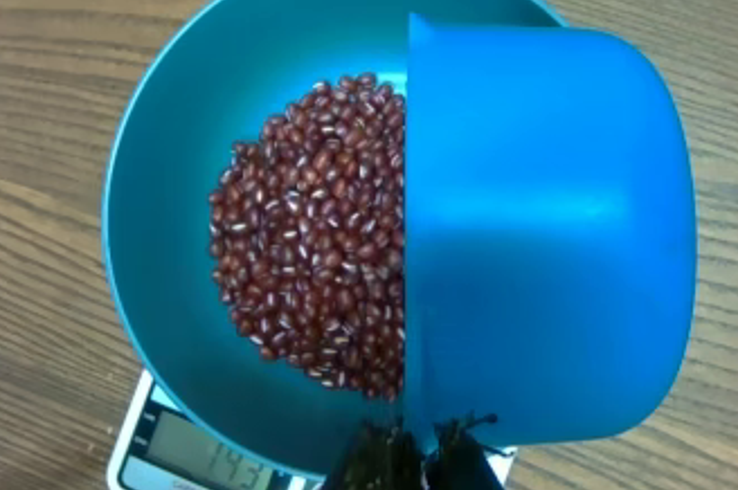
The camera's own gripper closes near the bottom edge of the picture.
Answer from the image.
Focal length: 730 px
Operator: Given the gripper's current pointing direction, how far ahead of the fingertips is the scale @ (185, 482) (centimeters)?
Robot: 14.8 cm.
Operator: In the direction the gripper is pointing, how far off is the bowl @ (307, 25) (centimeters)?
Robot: 19.6 cm.
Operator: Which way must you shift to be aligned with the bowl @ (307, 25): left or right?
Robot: Left.
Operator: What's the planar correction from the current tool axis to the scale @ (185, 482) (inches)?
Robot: 4.0 in left and 6.2 in down.
